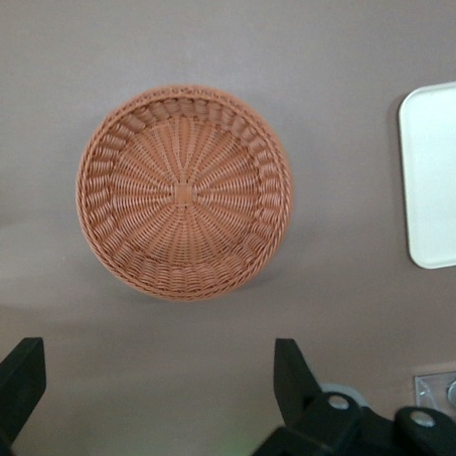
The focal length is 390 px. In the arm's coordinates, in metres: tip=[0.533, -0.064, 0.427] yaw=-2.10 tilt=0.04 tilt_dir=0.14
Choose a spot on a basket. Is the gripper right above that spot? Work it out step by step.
Basket: at (184, 190)
Going straight down, the gripper lands at: (189, 218)
Gap right in the picture ≈ -0.007 m
Gap up in the picture ≈ 0.040 m
Picture right, in the arm's axes = (cos(yaw), sin(yaw)) = (cos(-2.10), sin(-2.10)) = (-0.505, -0.863)
Picture up, in the arm's axes = (-sin(yaw), cos(yaw)) = (0.863, -0.505)
Move = gap right × picture right + gap up × picture up = -0.007 × (-0.505, -0.863) + 0.040 × (0.863, -0.505) = (0.038, -0.014) m
Goal = tip + move = (0.533, -0.064) + (0.038, -0.014) = (0.571, -0.078) m
Length of the move = √(0.038² + (-0.014)²) = 0.040 m
Lined up (within 0.02 m)? 0.040 ≥ 0.02, so no
